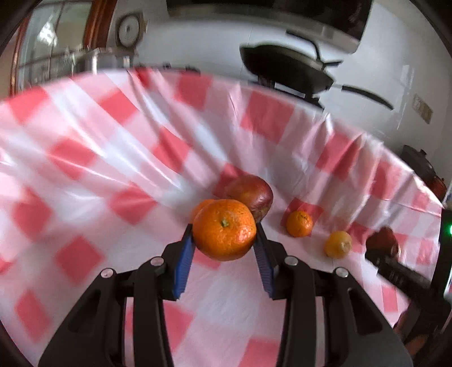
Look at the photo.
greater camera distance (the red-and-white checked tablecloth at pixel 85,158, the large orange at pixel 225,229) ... the red-and-white checked tablecloth
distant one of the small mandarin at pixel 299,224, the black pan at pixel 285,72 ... the black pan
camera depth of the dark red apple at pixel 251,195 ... 8.1 in
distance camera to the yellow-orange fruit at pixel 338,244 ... 7.7 in
